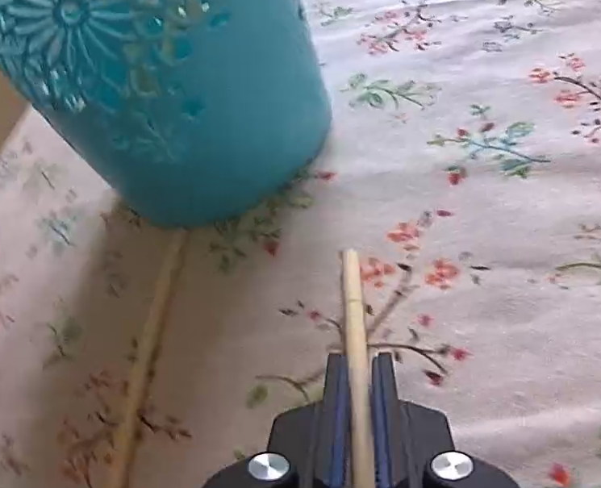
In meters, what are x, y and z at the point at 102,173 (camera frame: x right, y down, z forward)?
(-0.075, -0.026, 0.175)

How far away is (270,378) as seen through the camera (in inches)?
5.50

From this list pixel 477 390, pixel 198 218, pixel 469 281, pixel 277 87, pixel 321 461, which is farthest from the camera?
pixel 198 218

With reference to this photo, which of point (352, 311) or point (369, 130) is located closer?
point (352, 311)

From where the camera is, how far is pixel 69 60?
12.4 centimetres

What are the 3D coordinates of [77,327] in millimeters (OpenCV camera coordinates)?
(-91, 33, 183)

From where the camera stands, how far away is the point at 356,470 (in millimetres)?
100

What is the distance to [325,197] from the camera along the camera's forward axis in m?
0.177

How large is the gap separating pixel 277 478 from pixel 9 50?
0.135 m

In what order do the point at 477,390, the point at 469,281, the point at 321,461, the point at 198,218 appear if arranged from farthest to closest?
1. the point at 198,218
2. the point at 469,281
3. the point at 477,390
4. the point at 321,461

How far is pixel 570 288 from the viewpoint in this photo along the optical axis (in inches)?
4.78

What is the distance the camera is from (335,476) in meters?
0.082

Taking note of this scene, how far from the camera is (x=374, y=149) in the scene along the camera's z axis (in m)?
0.184

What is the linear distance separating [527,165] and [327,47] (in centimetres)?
13.2

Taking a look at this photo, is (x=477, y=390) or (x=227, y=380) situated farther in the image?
(x=227, y=380)

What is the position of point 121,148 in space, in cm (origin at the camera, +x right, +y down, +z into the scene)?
(-6.0, -3.1, 15.6)

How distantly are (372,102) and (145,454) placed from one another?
159 mm

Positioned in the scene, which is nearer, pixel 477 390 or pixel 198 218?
pixel 477 390

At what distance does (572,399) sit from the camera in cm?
10.3

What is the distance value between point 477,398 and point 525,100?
120 mm

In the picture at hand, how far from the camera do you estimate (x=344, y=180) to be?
17.9cm

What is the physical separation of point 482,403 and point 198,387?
84mm

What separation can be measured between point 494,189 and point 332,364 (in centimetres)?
8.0
